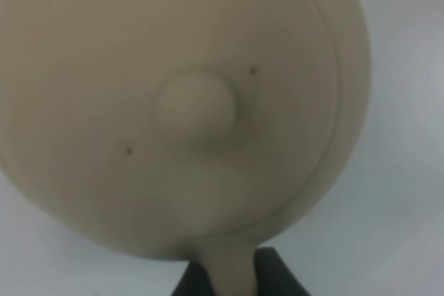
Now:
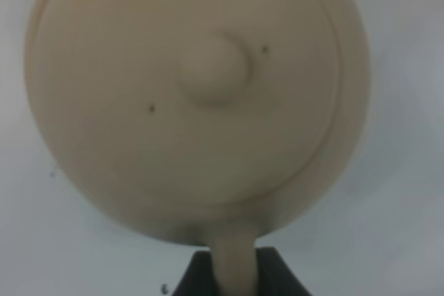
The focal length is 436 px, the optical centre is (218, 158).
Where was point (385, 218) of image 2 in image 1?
[345, 243]
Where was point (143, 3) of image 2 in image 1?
out of view
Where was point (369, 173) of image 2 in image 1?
[336, 194]
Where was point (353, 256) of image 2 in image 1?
[308, 280]
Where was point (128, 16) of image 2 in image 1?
out of view
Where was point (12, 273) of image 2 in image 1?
out of view
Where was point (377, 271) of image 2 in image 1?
out of view
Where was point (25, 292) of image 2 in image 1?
out of view
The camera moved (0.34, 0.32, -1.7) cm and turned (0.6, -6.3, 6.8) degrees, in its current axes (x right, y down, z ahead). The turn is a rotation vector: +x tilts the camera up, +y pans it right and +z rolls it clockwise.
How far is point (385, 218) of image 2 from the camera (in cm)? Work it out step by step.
Same point in image 1: (345, 243)
Lens distortion: small
Without the rotation = (345, 243) rotated by (-0.6, 6.3, -6.8) degrees = (409, 232)
Disparity in x = 409 - 385 = 24 px
Pixels from centre = 409 - 218 = 191 px
Depth = (focal length * move right - pixels from centre * move ahead) / disparity = (436 * 0.34 - 191 * (-1.7)) / 24 = (148.24 - (-324.7)) / 24 = 472.94 / 24 = 19.7 cm
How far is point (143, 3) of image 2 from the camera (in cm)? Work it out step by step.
Same point in image 1: out of view, so can't triangulate
Depth by eye ~ 14.4 cm
